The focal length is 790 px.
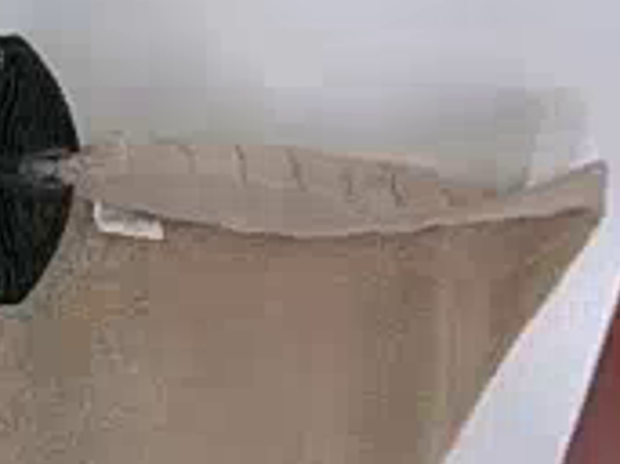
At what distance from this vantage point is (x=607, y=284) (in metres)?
0.517

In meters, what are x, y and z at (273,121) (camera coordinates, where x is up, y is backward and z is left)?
(0.045, -0.314, 0.014)

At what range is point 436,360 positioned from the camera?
1.366 feet

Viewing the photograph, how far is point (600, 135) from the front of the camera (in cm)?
45.2

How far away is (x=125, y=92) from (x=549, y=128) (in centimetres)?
24.5

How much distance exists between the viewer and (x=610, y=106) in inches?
17.64

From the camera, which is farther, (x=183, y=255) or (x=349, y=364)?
(x=349, y=364)

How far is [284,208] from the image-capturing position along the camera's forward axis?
32.8 cm

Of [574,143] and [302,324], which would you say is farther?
[574,143]

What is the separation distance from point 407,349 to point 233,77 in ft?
0.595

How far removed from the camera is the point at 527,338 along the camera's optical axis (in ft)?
1.595

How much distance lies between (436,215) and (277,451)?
0.139 metres

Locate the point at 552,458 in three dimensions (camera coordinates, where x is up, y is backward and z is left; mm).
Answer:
(-159, -560, -171)

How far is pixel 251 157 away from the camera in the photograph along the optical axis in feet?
1.029

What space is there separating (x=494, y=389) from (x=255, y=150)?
0.252 metres

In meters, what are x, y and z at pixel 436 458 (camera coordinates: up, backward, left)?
(-0.125, -0.443, -0.071)

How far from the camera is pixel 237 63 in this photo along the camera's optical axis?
294 millimetres

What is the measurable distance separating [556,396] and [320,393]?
21.4 cm

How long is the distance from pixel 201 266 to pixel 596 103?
0.251 metres

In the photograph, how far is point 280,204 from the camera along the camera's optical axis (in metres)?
0.327
